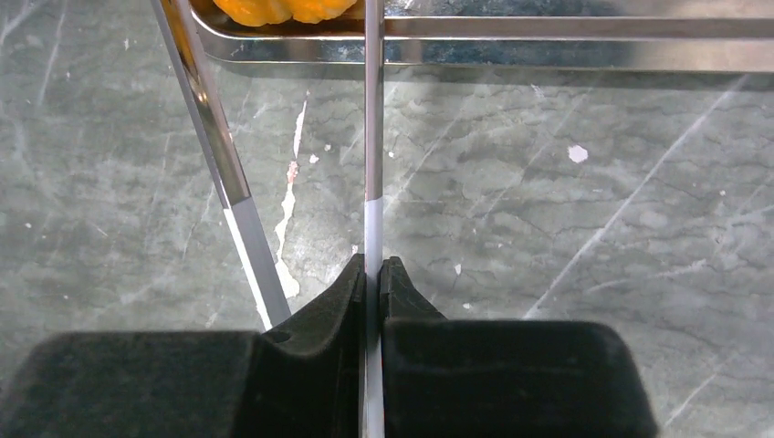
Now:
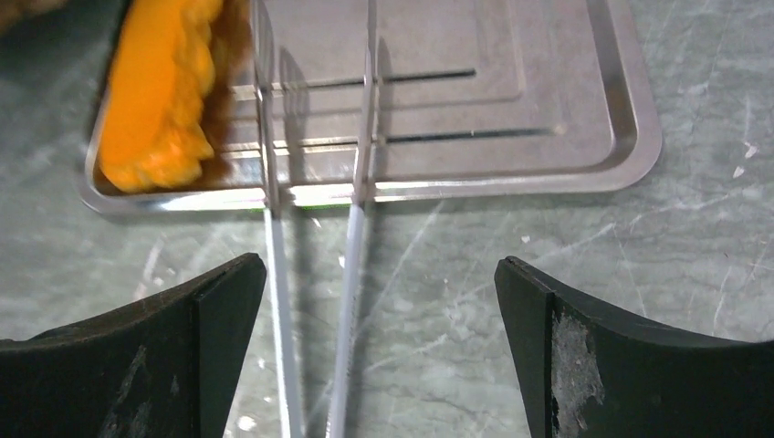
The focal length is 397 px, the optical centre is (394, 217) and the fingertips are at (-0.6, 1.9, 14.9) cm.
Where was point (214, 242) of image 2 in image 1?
[383, 109]
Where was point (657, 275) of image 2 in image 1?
out of view
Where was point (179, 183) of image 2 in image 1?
[328, 16]
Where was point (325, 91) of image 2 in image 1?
out of view
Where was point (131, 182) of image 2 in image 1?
[260, 14]
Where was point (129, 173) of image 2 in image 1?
[258, 3]
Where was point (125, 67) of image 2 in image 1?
out of view
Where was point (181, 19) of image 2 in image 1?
out of view
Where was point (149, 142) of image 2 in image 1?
out of view
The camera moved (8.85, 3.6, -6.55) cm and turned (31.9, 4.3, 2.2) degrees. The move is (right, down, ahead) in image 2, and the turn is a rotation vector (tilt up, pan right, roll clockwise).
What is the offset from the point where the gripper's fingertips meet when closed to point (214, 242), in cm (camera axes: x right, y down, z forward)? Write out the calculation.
Same point in image 1: (383, 109)
Lens distortion: small
Corrected for the turn = (383, 109) rotated by (-31.9, -4.3, -2.2) degrees = (352, 337)
Disparity in x = 352 − 214 = 138 px
Pixels from centre = 352 − 394 = -42 px
Depth = (focal length × move right − pixels from centre × move ahead) ÷ disparity = (397 × 8.85 − (-42) × (-6.55)) ÷ 138 = (3513.45 − 275.1) ÷ 138 = 3238.35 ÷ 138 = 23.5 cm
Right of the camera = (x − centre x) × depth ÷ focal length = (214 − 394) × 23.5 ÷ 397 = -10.7 cm
Down from the camera = (y − centre y) × depth ÷ focal length = (242 − 217) × 23.5 ÷ 397 = 1.5 cm
From the fingertips = (right, down, depth) − fingertips = (-10.7, 1.5, 23.5) − (-0.6, 1.9, 14.9) = (-10.1, -0.4, 8.6) cm
If I closed now, would that point be between the fingertips? no
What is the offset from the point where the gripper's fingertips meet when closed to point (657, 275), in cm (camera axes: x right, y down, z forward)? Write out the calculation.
Same point in image 1: out of view, so can't triangulate
Estimated depth ≈ 19.6 cm
Right of the camera ≈ 13.2 cm
Down from the camera ≈ 2.9 cm
From the fingertips = (right, down, depth) − fingertips = (13.2, 2.9, 19.6) − (-0.6, 1.9, 14.9) = (13.8, 1.0, 4.7) cm
If I closed now, would that point be between the fingertips? no
